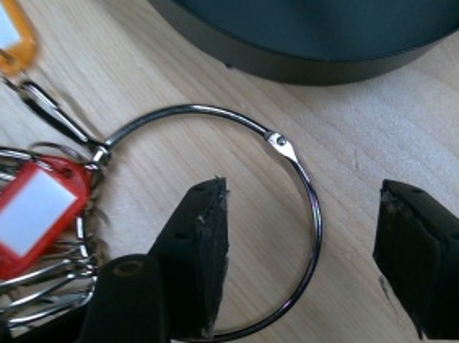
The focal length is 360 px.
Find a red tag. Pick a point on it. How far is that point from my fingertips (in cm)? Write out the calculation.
Where the fingertips would meet: at (302, 215), depth ≈ 11.2 cm
Red tag: at (26, 217), depth ≈ 11.4 cm
Ahead = object depth − fingertip depth = 11.4 − 11.2 = 0.2 cm
Right of the fingertips ≈ -8.9 cm
Down from the fingertips ≈ 0.1 cm
Distance = √(ahead² + right² + down²) = √(0.2² + (-8.9)² + 0.1²) = 8.9 cm
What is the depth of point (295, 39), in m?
0.13
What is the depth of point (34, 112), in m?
0.12
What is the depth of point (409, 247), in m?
0.09
